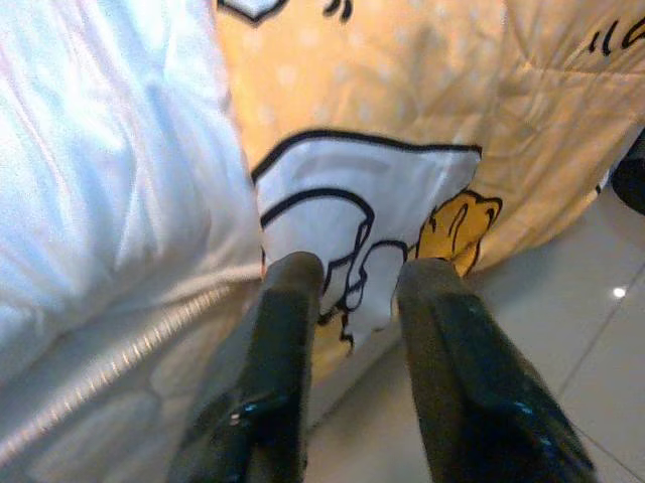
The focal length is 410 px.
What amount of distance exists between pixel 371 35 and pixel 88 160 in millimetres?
170

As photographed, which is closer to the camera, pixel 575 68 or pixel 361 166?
pixel 361 166

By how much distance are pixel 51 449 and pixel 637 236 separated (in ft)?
3.555

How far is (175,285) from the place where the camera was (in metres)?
0.213

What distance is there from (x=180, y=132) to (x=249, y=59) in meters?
0.054

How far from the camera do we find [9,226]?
0.177 m

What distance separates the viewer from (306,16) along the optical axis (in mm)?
226

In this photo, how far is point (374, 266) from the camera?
11.20 inches

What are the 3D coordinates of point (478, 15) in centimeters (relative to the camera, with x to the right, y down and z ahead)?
(10.9, -16.3, 28.0)

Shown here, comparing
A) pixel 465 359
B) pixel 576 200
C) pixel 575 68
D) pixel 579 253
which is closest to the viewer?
pixel 465 359

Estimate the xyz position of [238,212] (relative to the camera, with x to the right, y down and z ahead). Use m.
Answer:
(-0.044, -0.017, 0.211)

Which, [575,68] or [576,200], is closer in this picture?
[575,68]

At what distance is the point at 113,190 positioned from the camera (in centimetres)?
19.3

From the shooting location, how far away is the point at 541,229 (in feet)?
1.573

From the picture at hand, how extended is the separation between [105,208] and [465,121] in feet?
0.801

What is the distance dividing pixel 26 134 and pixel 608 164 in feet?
1.811

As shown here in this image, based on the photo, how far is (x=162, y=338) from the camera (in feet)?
0.734

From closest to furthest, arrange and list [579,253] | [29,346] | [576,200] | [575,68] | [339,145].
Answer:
[29,346] → [339,145] → [575,68] → [576,200] → [579,253]

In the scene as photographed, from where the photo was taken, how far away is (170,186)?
202 millimetres

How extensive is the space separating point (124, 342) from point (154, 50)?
0.154 m

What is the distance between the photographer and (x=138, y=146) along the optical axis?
0.660 feet

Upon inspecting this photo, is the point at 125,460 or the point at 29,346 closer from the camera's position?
the point at 29,346

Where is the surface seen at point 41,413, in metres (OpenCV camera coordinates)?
(-0.137, 0.081, 0.196)
